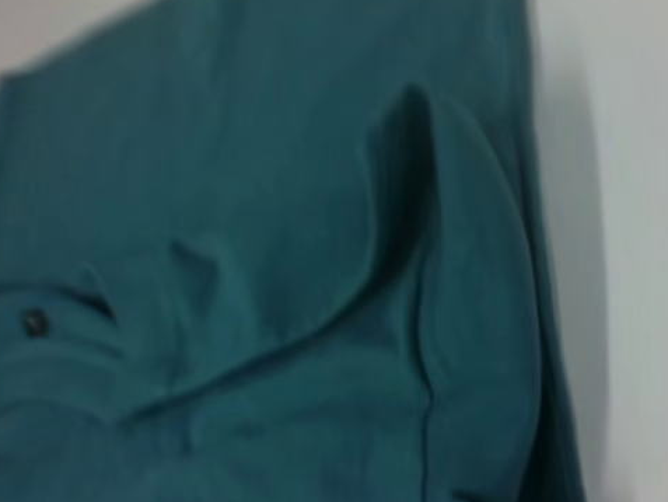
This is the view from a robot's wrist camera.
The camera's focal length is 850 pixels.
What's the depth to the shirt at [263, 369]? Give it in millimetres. approx. 328 mm
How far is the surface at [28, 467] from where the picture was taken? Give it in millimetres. approx. 384 mm
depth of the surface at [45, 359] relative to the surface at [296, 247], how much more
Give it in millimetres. approx. 54 mm
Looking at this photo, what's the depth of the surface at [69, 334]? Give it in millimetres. approx. 406 mm
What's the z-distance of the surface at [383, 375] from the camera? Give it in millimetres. approx. 296 mm
